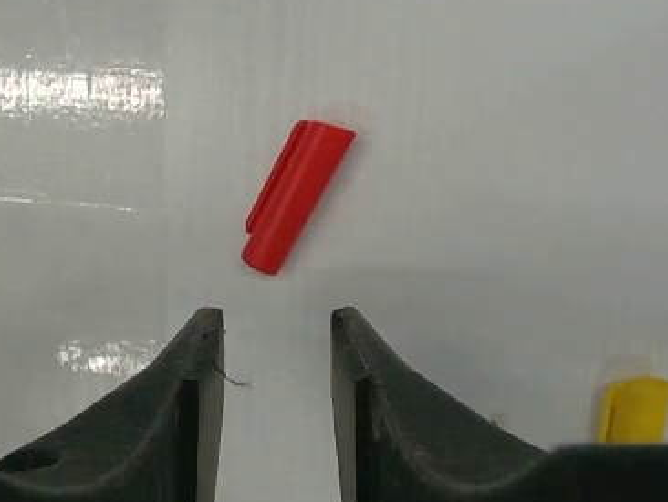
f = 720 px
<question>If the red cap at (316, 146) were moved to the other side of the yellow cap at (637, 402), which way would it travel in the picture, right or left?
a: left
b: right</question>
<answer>b</answer>
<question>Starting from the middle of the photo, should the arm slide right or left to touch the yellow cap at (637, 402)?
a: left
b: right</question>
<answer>b</answer>
